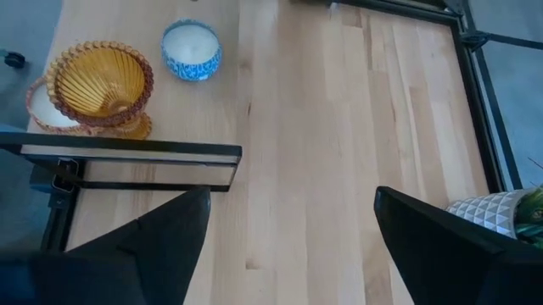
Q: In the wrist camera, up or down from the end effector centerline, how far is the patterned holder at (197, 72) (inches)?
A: 1.2 up
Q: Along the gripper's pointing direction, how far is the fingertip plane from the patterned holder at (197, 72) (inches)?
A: 8.3
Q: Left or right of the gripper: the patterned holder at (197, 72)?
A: left
